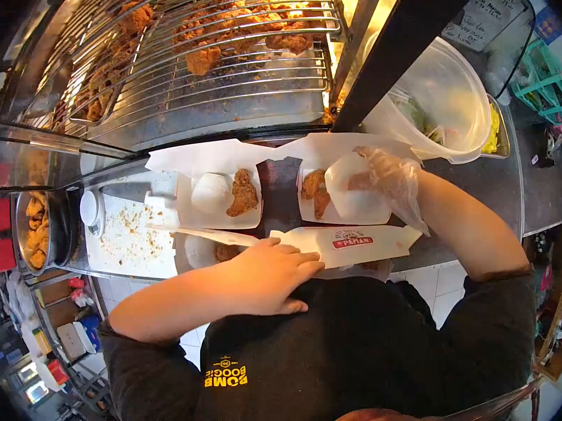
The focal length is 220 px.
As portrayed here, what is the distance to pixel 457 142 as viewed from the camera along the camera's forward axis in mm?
308

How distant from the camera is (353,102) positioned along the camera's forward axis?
0.901 feet

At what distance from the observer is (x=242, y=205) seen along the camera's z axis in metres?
0.436

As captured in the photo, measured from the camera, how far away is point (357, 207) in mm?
290

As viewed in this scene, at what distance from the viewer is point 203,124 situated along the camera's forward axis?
35.3cm

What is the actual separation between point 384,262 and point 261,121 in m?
0.363

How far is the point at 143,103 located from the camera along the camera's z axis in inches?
14.21

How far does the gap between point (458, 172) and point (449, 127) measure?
12.1 cm

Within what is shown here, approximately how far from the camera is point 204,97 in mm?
353

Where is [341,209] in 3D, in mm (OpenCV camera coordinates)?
(89, -2, 310)

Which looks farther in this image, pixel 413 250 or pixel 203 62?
pixel 413 250

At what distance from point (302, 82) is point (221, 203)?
293mm

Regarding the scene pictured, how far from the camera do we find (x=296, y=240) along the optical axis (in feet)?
1.176

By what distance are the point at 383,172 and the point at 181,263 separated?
43.4 cm

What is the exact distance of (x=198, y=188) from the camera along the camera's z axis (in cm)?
44.3

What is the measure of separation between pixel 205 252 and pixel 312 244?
234 millimetres

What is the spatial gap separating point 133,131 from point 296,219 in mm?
415

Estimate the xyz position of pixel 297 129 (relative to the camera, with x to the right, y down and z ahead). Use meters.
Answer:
(0.026, -0.135, 0.341)

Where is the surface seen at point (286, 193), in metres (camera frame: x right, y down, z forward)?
(0.011, -0.036, 0.471)
